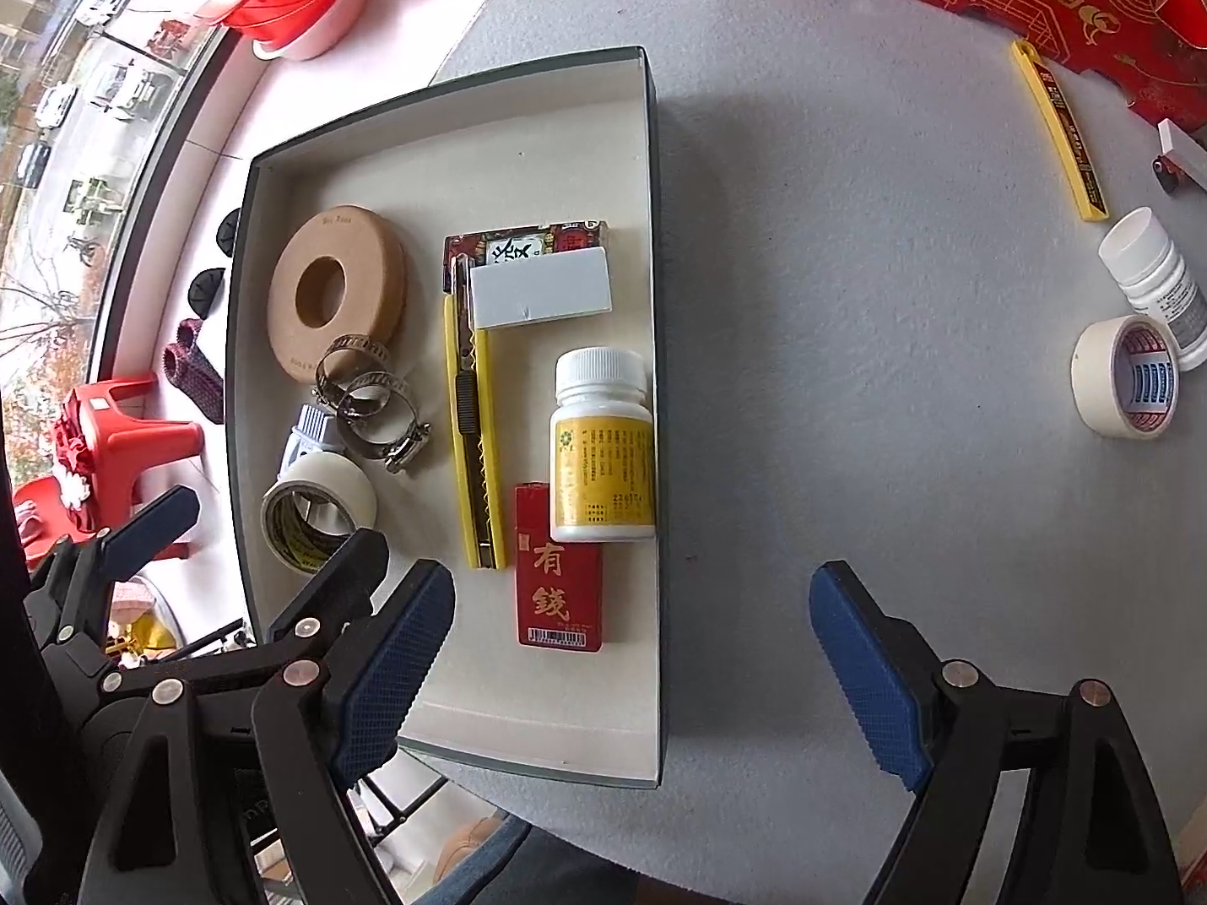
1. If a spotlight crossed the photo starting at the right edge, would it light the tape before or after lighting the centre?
After.
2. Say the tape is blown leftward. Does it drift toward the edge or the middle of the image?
The edge.
